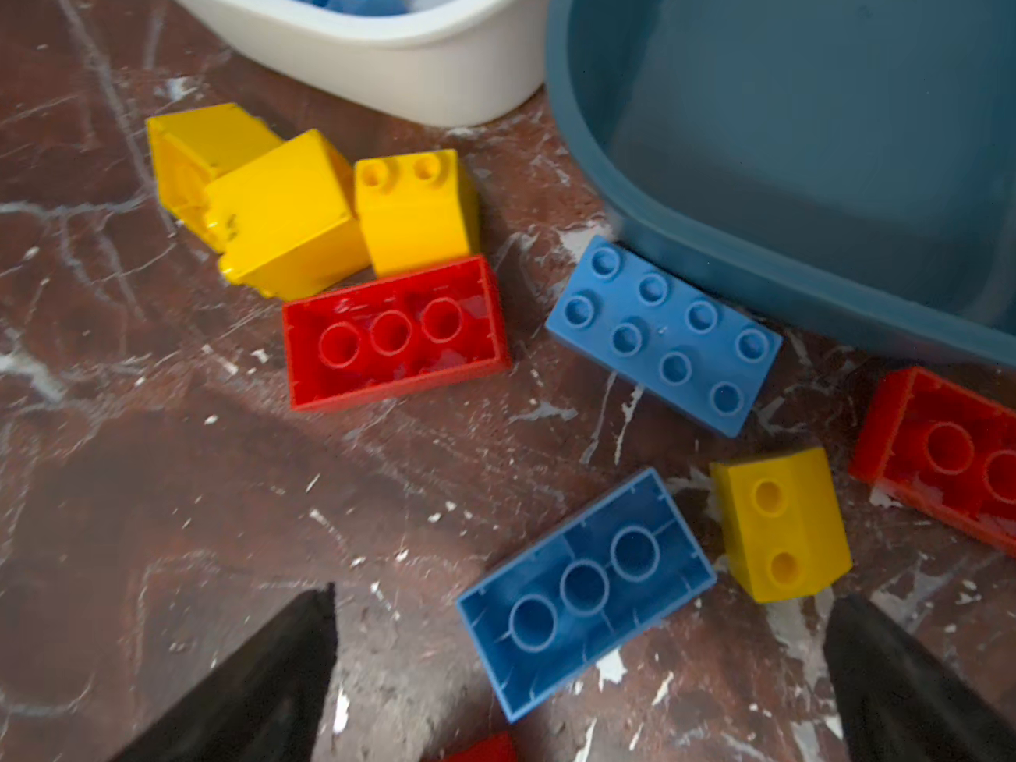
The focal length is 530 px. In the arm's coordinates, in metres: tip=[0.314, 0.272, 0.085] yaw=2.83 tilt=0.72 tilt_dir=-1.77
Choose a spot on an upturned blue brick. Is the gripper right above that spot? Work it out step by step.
Upturned blue brick: pixel (586, 595)
Where the gripper would land: (595, 561)
Offset right in the image ~ -0.003 m
Offset up in the image ~ -0.008 m
Image right, in the arm's axes = (cos(yaw), sin(yaw)) = (cos(2.83), sin(2.83)) = (-0.952, 0.307)
Image up, in the arm's axes = (-sin(yaw), cos(yaw)) = (-0.307, -0.952)
Move = offset right * image right + offset up * image up = -0.003 * (-0.952, 0.307) + (-0.008) * (-0.307, -0.952) = (0.005, 0.007) m
Target = tip + move = (0.314, 0.272) + (0.005, 0.007) = (0.319, 0.279) m
Distance to move = sqrt(0.005**2 + 0.007**2) = 0.009 m
Lined up (within 0.02 m)? 0.009 < 0.02, so yes
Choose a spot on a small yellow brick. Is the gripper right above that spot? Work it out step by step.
Small yellow brick: pixel (785, 525)
Where the gripper would land: (595, 561)
Offset right in the image ~ 0.049 m
Offset up in the image ~ 0.011 m
Image right, in the arm's axes = (cos(yaw), sin(yaw)) = (cos(2.83), sin(2.83)) = (-0.952, 0.307)
Image up, in the arm's axes = (-sin(yaw), cos(yaw)) = (-0.307, -0.952)
Move = offset right * image right + offset up * image up = 0.049 * (-0.952, 0.307) + 0.011 * (-0.307, -0.952) = (-0.050, 0.005) m
Target = tip + move = (0.314, 0.272) + (-0.050, 0.005) = (0.264, 0.277) m
Distance to move = sqrt((-0.050)**2 + 0.005**2) = 0.050 m
Lined up (within 0.02 m)? 0.050 >= 0.02, so no
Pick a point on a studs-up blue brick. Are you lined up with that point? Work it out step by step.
Studs-up blue brick: pixel (660, 334)
Where the gripper would land: (595, 561)
Offset right in the image ~ 0.020 m
Offset up in the image ~ 0.060 m
Image right, in the arm's axes = (cos(yaw), sin(yaw)) = (cos(2.83), sin(2.83)) = (-0.952, 0.307)
Image up, in the arm's axes = (-sin(yaw), cos(yaw)) = (-0.307, -0.952)
Move = offset right * image right + offset up * image up = 0.020 * (-0.952, 0.307) + 0.060 * (-0.307, -0.952) = (-0.037, -0.051) m
Target = tip + move = (0.314, 0.272) + (-0.037, -0.051) = (0.277, 0.221) m
Distance to move = sqrt((-0.037)**2 + (-0.051)**2) = 0.063 m
Lined up (within 0.02 m)? 0.063 >= 0.02, so no
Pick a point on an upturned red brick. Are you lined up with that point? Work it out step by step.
Upturned red brick: pixel (395, 330)
Where the gripper would land: (595, 561)
Offset right in the image ~ -0.063 m
Offset up in the image ~ 0.062 m
Image right, in the arm's axes = (cos(yaw), sin(yaw)) = (cos(2.83), sin(2.83)) = (-0.952, 0.307)
Image up, in the arm's axes = (-sin(yaw), cos(yaw)) = (-0.307, -0.952)
Move = offset right * image right + offset up * image up = -0.063 * (-0.952, 0.307) + 0.062 * (-0.307, -0.952) = (0.041, -0.078) m
Target = tip + move = (0.314, 0.272) + (0.041, -0.078) = (0.355, 0.194) m
Distance to move = sqrt(0.041**2 + (-0.078)**2) = 0.088 m
Lined up (within 0.02 m)? 0.088 >= 0.02, so no
